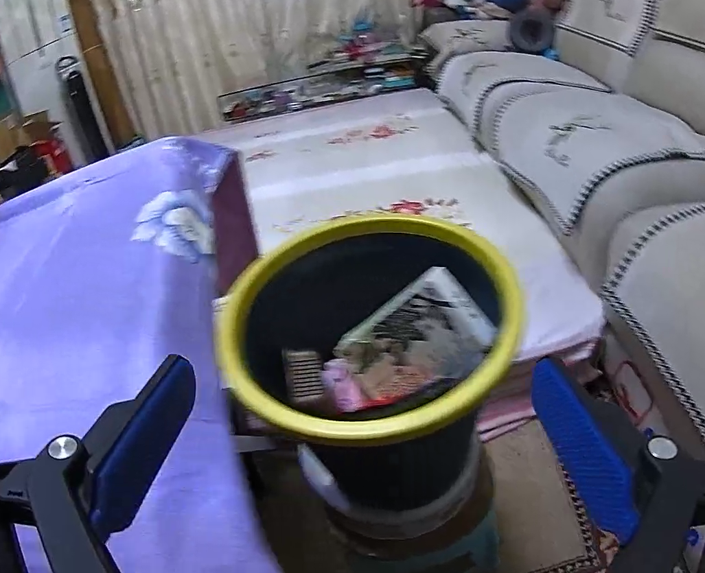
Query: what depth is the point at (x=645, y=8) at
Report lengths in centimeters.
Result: Approximately 101.4 cm
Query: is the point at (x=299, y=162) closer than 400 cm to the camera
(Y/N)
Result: Y
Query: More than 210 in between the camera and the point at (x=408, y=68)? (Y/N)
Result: N
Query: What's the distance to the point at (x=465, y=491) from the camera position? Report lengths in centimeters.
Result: Approximately 46.2 cm
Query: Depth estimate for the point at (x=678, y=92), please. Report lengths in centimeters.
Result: Approximately 92.5 cm
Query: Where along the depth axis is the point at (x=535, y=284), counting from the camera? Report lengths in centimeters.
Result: Approximately 93.8 cm
